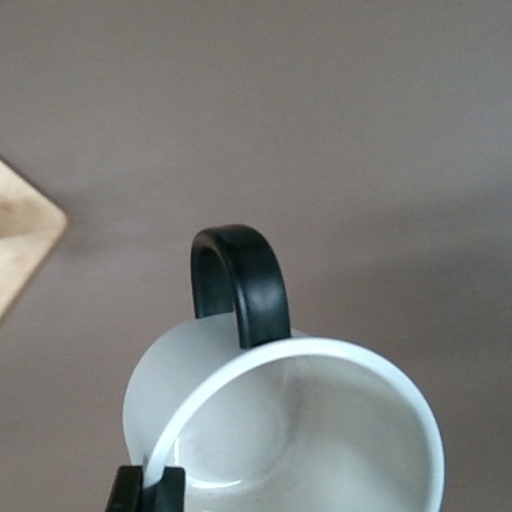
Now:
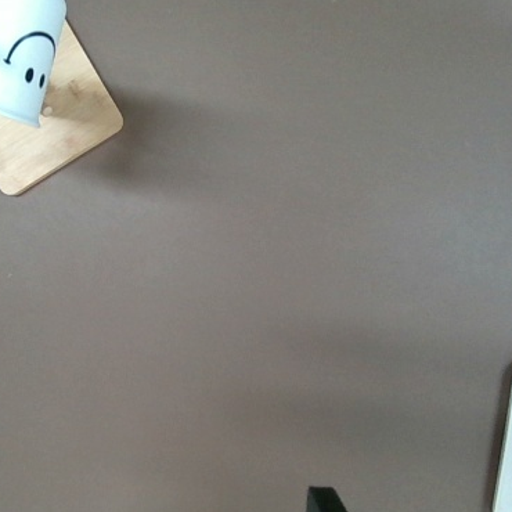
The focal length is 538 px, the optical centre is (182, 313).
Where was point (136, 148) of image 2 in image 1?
[91, 238]
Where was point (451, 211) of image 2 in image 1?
[479, 171]
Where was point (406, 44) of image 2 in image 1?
[350, 0]
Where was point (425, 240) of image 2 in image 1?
[459, 216]
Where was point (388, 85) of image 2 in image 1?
[346, 55]
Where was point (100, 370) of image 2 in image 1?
hidden
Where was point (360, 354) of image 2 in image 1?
[428, 374]
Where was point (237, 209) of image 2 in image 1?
hidden
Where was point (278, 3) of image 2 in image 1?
[184, 16]
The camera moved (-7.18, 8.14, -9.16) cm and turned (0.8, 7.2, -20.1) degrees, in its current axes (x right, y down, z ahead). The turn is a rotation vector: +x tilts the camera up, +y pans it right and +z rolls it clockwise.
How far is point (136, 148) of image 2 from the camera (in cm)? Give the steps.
In image 1: (91, 238)
Lens distortion: small
With the camera's turn undone = (91, 238) rotated by (-0.8, -7.2, 20.1) degrees = (53, 204)
Shift in x = 53 - 136 = -83 px
Pixels from centre = 53 - 182 = -129 px
Depth = (focal length × move right - pixels from centre × move ahead) / shift = (538 × (-7.18) - (-129) × (-9.16)) / (-83) = (-3862.84 - 1181.64) / (-83) = -5044.48 / (-83) = 60.8 cm
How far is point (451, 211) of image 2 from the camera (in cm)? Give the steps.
In image 1: (479, 171)
Lens distortion: small
With the camera's turn undone = (479, 171) rotated by (-0.8, -7.2, 20.1) degrees = (423, 280)
Shift in y = 280 - 211 = 69 px
Pixels from centre = 280 - 313 = -33 px
Depth = (focal length × move down - pixels from centre × move ahead) / shift = (538 × 8.14 - (-33) × (-9.16)) / 69 = (4379.32 - 302.28) / 69 = 4077.04 / 69 = 59.1 cm
